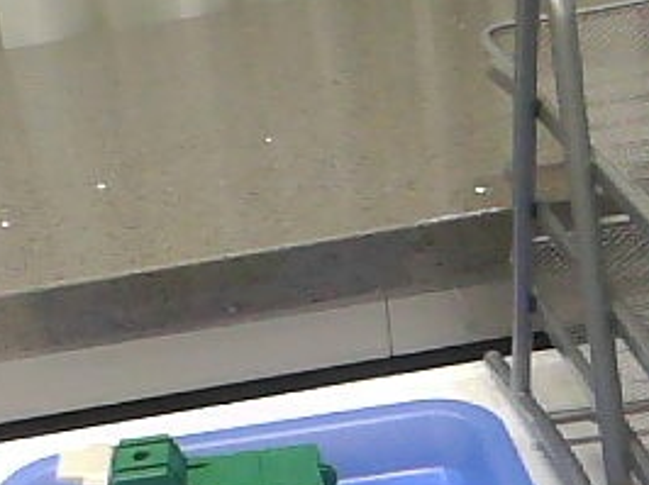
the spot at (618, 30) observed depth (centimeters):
67.0
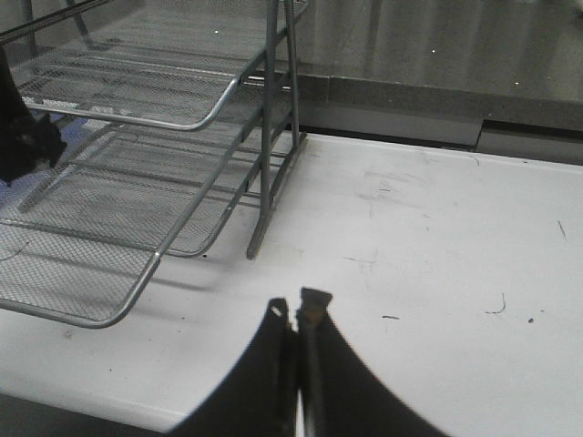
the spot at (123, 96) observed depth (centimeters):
42.4
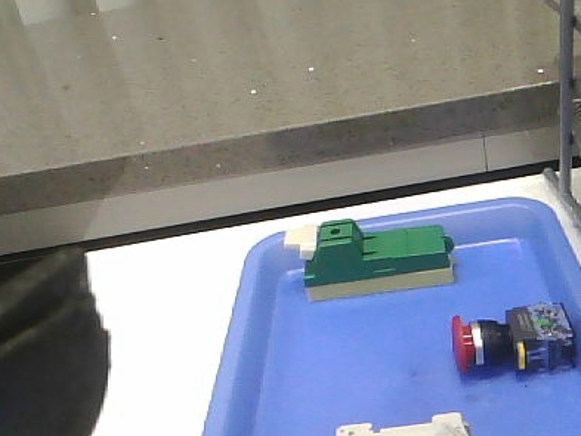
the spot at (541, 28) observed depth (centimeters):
76.4
